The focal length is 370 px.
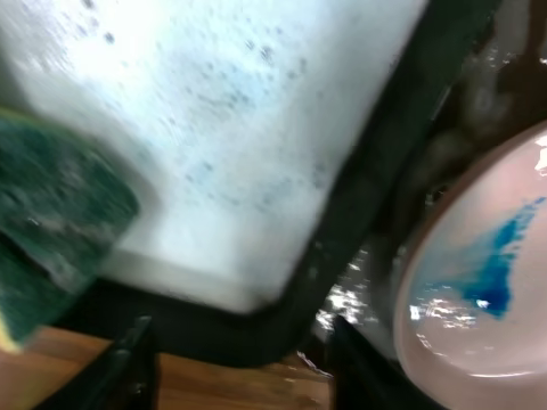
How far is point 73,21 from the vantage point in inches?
4.76

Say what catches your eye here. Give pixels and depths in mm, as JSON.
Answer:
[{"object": "small dark-rimmed white tray", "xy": [378, 148], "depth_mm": 163}]

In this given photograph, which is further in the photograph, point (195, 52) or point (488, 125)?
point (488, 125)

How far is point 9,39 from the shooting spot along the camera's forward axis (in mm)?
120

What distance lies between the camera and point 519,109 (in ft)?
0.560

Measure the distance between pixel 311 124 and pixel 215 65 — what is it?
0.045 metres

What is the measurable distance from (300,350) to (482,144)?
14.2cm

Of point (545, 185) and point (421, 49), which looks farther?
point (545, 185)

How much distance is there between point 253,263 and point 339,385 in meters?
0.098

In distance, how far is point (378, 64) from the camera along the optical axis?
0.487 ft

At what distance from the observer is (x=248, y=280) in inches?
7.21

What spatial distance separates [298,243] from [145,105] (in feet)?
0.304

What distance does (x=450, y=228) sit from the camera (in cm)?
19.0

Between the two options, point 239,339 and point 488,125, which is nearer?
point 488,125

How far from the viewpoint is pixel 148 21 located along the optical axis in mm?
125

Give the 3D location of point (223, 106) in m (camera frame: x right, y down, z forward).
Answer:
(-0.019, -0.038, 0.142)

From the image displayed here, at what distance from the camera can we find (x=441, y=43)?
150mm

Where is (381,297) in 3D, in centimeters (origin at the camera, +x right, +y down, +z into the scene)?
(5.8, 5.0, 20.5)
